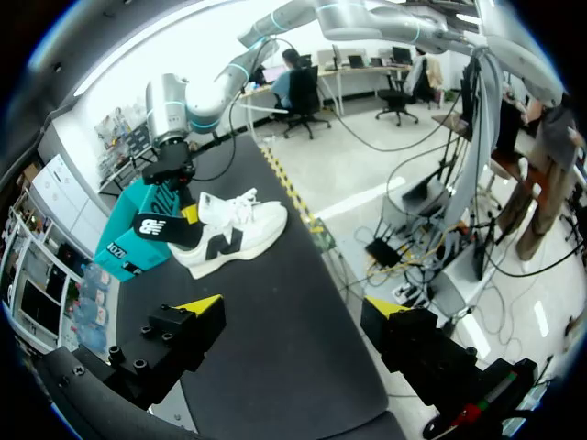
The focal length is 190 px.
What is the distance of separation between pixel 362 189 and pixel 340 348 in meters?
1.487

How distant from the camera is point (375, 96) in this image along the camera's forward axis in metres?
3.269

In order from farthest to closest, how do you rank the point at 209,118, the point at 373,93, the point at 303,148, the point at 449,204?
the point at 373,93, the point at 303,148, the point at 449,204, the point at 209,118

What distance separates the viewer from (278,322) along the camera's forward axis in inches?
12.97

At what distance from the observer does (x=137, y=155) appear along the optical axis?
6.981 ft

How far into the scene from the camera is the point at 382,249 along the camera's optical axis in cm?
102.9

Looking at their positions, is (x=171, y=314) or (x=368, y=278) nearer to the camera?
(x=171, y=314)

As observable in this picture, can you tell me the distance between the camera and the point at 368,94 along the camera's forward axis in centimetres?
323.7

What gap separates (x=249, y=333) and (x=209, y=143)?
3.401 metres

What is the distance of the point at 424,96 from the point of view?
2.499 metres

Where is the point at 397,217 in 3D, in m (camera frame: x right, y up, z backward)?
(0.573, 0.040, -0.965)

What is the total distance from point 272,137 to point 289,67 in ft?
3.553

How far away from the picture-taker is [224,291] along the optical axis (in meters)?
0.395

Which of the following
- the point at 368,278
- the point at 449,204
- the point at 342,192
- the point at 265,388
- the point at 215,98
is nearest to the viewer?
the point at 265,388

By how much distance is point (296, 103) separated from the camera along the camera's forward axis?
2067 millimetres

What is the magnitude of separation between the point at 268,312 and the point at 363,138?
2.348 meters

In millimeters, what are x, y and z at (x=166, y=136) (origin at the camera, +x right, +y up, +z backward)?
(-268, 187, -312)

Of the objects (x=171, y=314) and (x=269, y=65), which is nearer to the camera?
(x=171, y=314)

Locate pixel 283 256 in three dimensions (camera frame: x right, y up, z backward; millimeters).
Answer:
(-22, -68, -420)

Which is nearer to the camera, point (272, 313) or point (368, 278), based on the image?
point (272, 313)

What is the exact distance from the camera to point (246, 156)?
77.9 cm

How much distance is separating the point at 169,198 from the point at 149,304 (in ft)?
1.278

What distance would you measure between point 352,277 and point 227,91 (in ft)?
3.384
